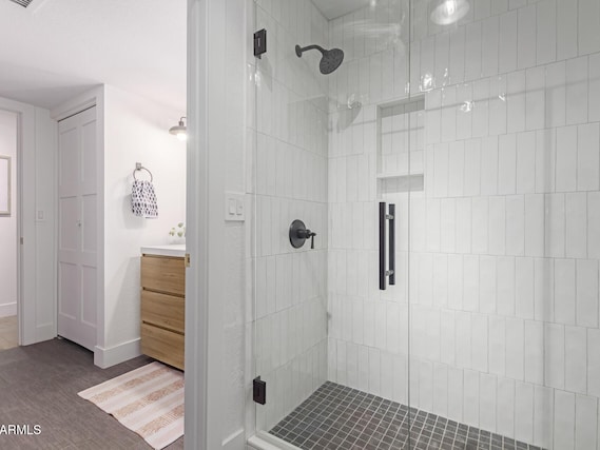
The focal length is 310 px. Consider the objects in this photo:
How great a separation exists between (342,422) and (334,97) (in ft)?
5.01

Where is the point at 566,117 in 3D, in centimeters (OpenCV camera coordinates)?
(109, -44, 126)

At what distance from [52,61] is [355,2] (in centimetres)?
211

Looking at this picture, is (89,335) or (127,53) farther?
(89,335)

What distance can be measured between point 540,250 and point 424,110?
81 centimetres

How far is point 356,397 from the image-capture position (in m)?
1.49

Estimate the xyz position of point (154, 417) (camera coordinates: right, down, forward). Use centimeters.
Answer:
(-84, 112, 181)

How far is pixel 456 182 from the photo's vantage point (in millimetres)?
1497

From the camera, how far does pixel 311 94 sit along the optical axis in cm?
153

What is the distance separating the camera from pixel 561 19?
1275mm

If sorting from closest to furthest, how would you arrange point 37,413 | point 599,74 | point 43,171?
point 599,74 → point 37,413 → point 43,171

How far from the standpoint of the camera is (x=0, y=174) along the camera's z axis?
147 inches

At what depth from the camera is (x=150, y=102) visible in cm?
285

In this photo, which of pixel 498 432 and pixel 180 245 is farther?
pixel 180 245

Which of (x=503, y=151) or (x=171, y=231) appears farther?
(x=171, y=231)

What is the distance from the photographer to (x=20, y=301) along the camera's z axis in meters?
2.91

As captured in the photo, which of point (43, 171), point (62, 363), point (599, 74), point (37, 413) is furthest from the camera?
point (43, 171)

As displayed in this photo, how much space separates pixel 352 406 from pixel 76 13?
2.47m

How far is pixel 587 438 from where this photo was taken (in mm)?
1219

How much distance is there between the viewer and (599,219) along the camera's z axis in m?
1.21

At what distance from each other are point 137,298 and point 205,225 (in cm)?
191

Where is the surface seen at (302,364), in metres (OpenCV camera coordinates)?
(0.01, 0.69, 1.53)

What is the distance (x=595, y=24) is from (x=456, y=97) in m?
0.53
